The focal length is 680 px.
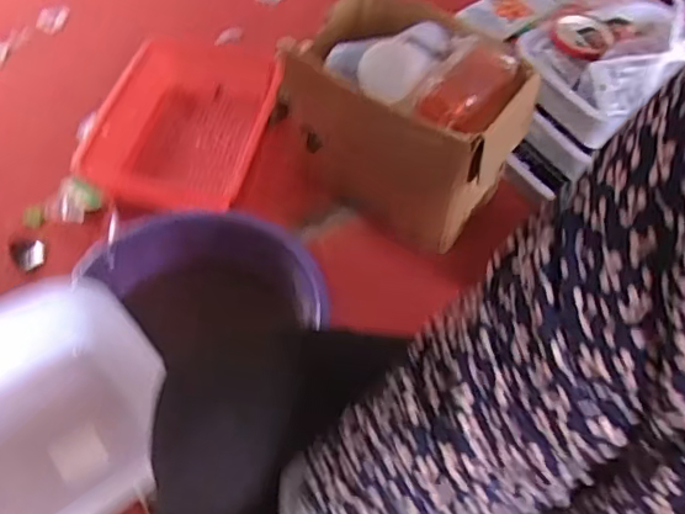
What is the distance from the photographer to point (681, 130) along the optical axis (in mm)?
188

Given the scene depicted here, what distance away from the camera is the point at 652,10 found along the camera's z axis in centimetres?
103.2

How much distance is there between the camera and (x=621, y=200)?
7.90 inches

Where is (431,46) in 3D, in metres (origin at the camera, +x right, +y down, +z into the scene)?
(0.116, -0.273, 0.889)

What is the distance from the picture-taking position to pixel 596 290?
208mm

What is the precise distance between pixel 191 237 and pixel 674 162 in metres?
0.72

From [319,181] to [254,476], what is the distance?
73.5cm

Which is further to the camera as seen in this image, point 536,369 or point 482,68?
point 482,68

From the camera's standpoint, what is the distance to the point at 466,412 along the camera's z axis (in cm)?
25.1

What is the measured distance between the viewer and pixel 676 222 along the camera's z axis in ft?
0.60

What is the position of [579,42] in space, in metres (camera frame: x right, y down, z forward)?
(0.329, -0.297, 0.945)

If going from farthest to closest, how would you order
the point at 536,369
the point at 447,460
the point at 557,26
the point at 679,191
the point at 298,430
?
the point at 557,26 > the point at 298,430 > the point at 447,460 > the point at 536,369 > the point at 679,191

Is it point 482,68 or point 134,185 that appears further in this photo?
point 134,185

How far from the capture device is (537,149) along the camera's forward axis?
98.4 cm

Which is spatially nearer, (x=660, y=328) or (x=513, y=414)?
(x=660, y=328)

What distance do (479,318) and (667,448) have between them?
0.245 ft

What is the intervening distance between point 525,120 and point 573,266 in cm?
78.5

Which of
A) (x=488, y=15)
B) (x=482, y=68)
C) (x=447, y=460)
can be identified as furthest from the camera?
(x=488, y=15)

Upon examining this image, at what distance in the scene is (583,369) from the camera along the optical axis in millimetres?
218

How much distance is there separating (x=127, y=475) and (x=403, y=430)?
1.107ft

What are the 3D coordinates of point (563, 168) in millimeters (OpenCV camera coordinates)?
(310, -124, 952)

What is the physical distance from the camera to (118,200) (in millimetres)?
994

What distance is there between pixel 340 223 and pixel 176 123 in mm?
399
